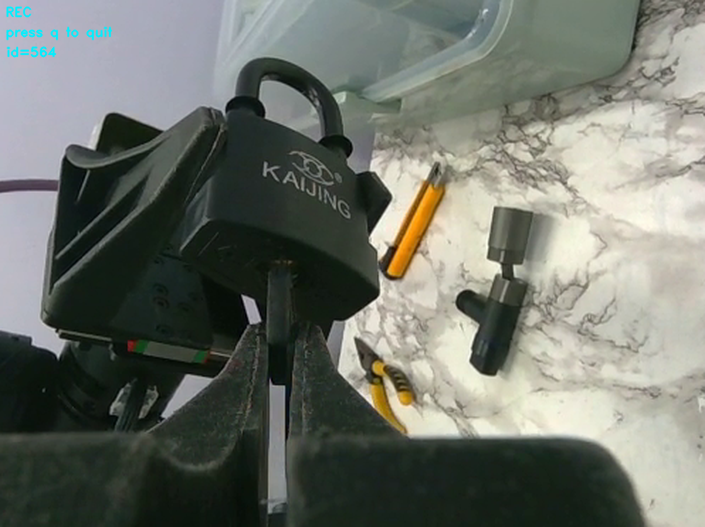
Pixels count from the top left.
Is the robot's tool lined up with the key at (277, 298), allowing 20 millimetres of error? yes
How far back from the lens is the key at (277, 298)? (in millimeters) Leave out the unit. 147
